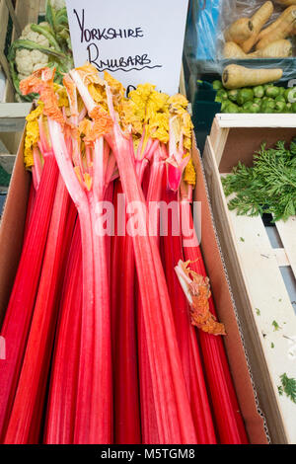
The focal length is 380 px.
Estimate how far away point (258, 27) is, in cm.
98.1
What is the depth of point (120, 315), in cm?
56.1
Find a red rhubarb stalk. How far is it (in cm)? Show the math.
Position in the image: (154, 311)
Edge pixels: (107, 89), (181, 441)
Size in pixels = sqrt((181 - 107)**2 + (441 - 89)**2) = 360 px
Real size ~ 47.4 cm
Depth = focal length * real size / size in pixels = 380 * 47.4 / 360 = 50.0 cm
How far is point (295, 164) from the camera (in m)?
0.749
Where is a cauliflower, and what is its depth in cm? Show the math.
Position in the image: (31, 55)
Edge pixels: (24, 78), (41, 23)
Size in pixels = sqrt((41 - 24)**2 + (78 - 23)**2) = 58 px
Real size ~ 14.3 cm
Depth = focal length * real size / size in pixels = 380 * 14.3 / 58 = 93.7 cm
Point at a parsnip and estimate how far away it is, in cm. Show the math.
Position in the image: (261, 53)
Edge pixels: (223, 52), (291, 49)
Size in pixels = sqrt((291 - 223)**2 + (52 - 49)**2) = 68 px
Real size ~ 17.0 cm
Depth = focal length * real size / size in pixels = 380 * 17.0 / 68 = 95.0 cm
